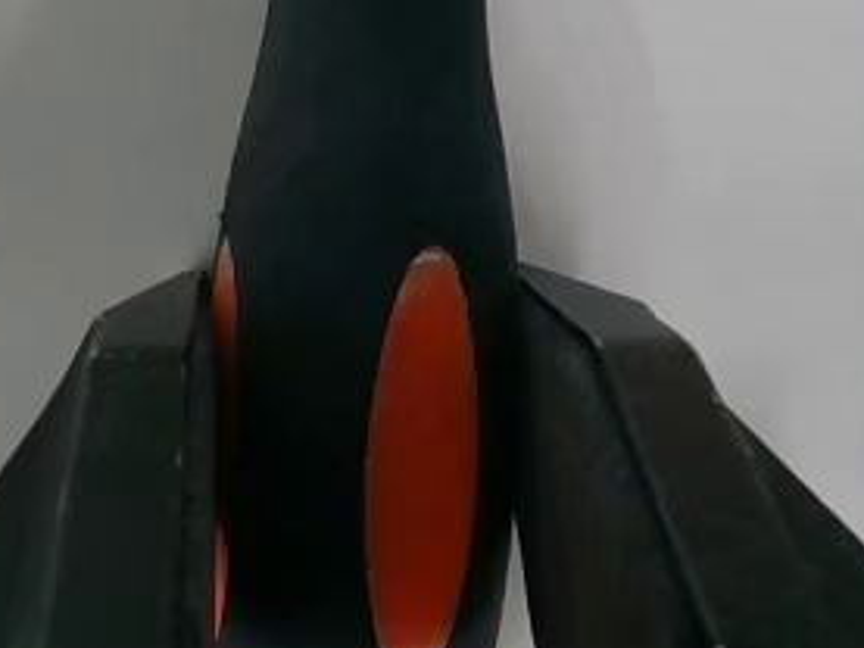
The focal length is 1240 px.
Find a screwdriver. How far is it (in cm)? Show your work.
Location: (366, 216)
Edges: (219, 243), (513, 243)
Apparent size = 513 - 219 = 294 px
Actual size ~ 2.1 cm
Depth = focal length * actual size / apparent size = 1240 * 2.1 / 294 = 8.9 cm
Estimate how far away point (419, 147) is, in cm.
8.3
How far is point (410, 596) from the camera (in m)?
0.083
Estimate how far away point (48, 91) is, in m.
0.100
